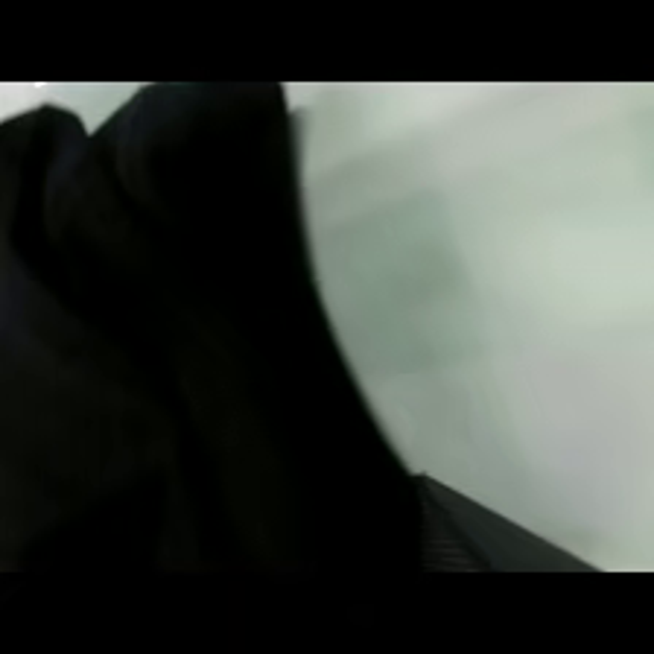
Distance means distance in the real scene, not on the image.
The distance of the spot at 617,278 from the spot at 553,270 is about twelve millimetres.
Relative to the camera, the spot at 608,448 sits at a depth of one hundred thirty-five millimetres.
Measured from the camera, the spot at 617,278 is one hundred twenty-seven millimetres away.
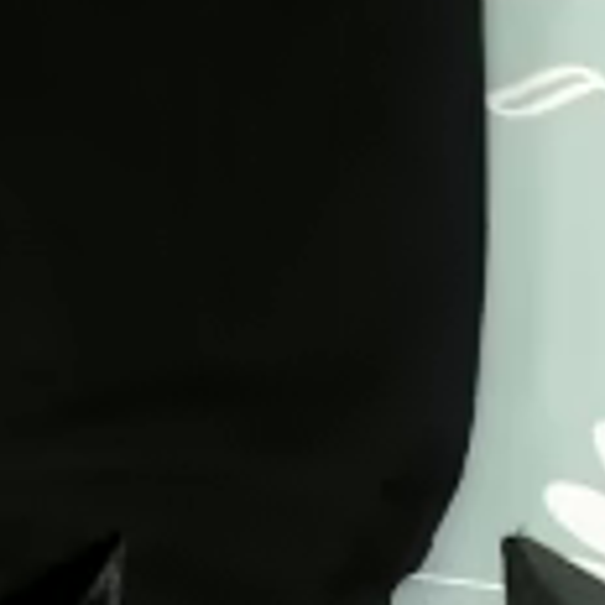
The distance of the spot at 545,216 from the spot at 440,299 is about thirty millimetres.
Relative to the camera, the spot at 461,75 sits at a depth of two hundred thirty-five millimetres.
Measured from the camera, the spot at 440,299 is two hundred sixty-one millimetres away.
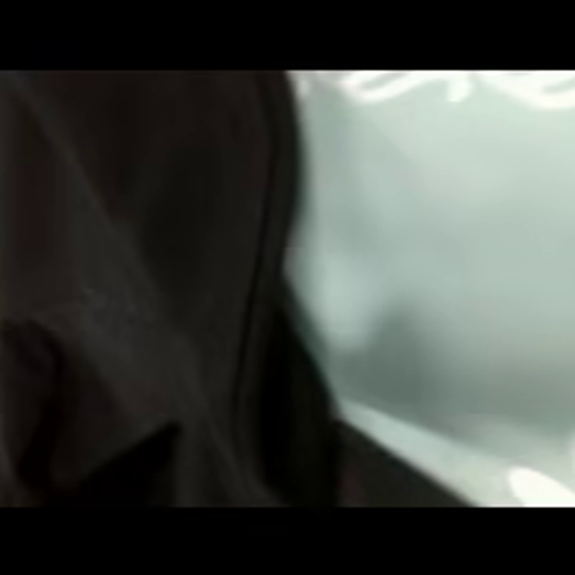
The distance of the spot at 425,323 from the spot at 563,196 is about forty-five millimetres.
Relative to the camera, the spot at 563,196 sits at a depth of one hundred fourteen millimetres.
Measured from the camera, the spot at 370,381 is one hundred sixty-nine millimetres away.
